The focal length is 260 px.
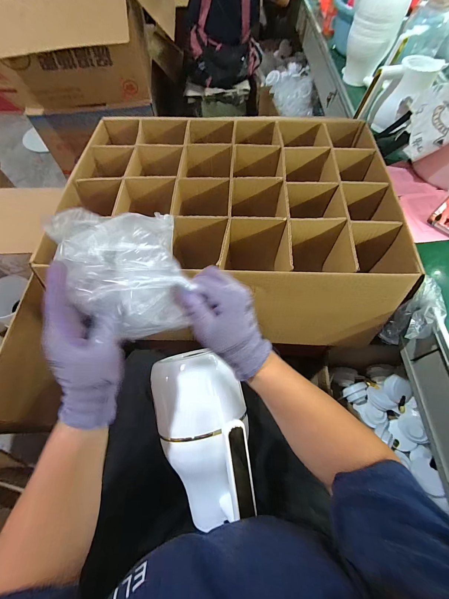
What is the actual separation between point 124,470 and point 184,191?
21.17 inches

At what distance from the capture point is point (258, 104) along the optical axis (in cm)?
149.3

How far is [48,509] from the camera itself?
0.903ft

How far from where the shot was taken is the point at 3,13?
94.9cm

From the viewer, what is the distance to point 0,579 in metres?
0.260

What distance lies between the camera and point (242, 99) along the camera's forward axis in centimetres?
142.1

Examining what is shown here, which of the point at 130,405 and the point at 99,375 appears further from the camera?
the point at 130,405

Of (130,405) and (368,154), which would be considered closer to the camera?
(130,405)

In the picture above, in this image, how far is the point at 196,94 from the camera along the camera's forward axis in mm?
1367

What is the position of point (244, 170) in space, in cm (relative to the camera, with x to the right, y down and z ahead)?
(5.0, -32.0, 65.1)

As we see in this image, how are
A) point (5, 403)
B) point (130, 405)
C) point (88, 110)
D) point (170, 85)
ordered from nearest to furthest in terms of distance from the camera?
point (130, 405) < point (5, 403) < point (88, 110) < point (170, 85)

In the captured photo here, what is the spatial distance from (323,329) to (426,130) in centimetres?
49.0

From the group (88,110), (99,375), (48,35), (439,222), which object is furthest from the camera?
(88,110)

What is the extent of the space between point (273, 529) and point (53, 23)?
1654 mm

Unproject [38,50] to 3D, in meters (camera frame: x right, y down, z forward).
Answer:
(-0.743, -0.991, 1.043)

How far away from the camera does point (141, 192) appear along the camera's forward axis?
591 millimetres

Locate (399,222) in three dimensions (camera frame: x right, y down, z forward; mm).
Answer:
(338, -148, 506)

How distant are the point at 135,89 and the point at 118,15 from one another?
0.264 m

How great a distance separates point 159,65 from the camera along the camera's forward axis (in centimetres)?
155.8

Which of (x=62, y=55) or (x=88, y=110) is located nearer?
(x=62, y=55)

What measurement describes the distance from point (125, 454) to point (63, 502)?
14.4 cm

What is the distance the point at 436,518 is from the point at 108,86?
1.712m

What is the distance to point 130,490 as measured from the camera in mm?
396
